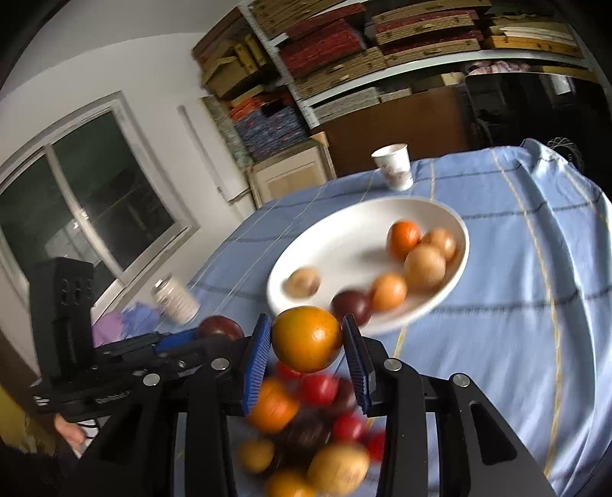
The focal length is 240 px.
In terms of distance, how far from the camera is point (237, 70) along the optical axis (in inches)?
47.05

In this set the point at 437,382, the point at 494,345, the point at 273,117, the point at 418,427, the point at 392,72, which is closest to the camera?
the point at 418,427

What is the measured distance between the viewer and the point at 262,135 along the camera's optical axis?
152.4cm

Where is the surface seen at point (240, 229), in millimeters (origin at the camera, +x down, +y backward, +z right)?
(-95, -680, -201)

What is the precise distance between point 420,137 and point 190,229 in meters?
1.471

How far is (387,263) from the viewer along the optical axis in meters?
0.285

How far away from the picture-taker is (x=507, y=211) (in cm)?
24.6

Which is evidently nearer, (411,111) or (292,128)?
(411,111)

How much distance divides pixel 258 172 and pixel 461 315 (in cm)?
162.0

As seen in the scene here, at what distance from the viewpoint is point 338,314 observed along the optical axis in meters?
0.212

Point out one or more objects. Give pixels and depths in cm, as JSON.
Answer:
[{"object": "drink can", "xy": [175, 300], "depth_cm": 37.9}, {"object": "purple fruit", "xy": [220, 328], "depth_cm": 16.6}, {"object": "paper cup", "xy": [394, 166], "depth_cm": 41.1}, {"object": "white plate", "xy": [344, 233], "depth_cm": 37.7}]

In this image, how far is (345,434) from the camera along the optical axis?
0.441ft

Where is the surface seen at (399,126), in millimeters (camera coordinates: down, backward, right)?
(-709, -1027, 483)

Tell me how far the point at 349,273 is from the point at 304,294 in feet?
0.217

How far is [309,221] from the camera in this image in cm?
51.3

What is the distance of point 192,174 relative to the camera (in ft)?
4.445

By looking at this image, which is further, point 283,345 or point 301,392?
point 301,392

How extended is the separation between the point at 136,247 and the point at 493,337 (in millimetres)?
1570
